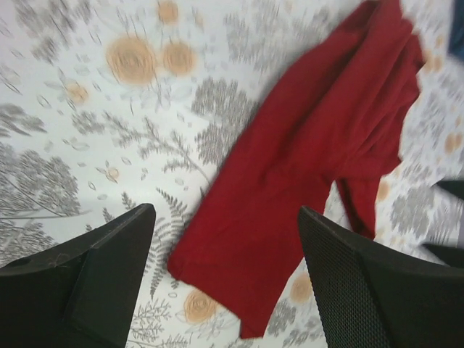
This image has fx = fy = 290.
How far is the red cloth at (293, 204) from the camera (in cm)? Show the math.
Real span ~ 38.5 cm
Opposite edges: (225, 306), (411, 33)
Span in pixels = sqrt((411 - 225)**2 + (306 - 33)**2) = 330 px
Depth = focal length * real span / span in pixels = 290 * 38.5 / 330 = 33.8 cm
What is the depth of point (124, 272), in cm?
10.9
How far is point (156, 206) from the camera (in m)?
0.253
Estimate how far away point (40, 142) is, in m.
0.203
